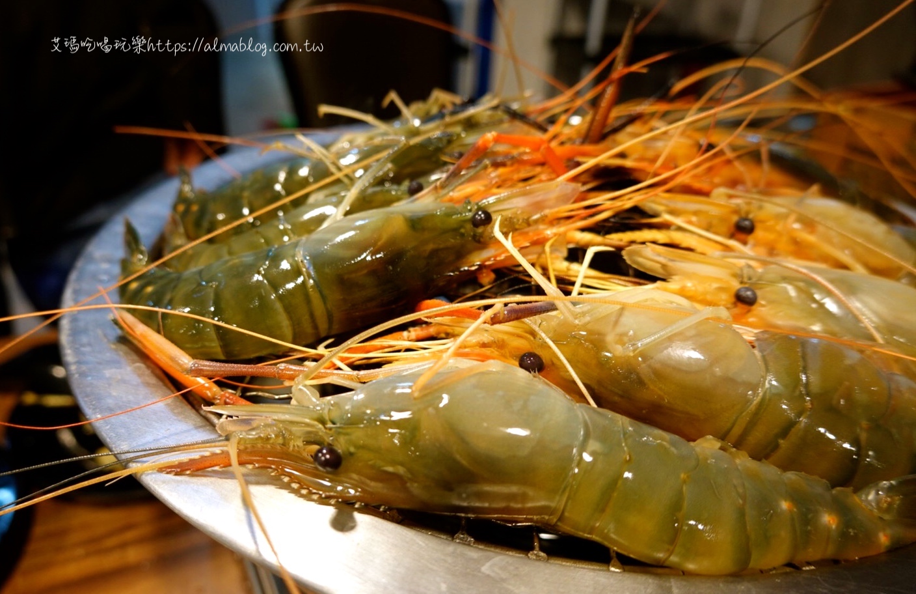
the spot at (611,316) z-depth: 18 cm
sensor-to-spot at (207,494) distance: 15 cm
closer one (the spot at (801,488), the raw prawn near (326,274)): the spot at (801,488)
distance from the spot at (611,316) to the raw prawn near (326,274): 8 cm
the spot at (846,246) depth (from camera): 25 cm
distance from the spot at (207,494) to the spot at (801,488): 13 cm
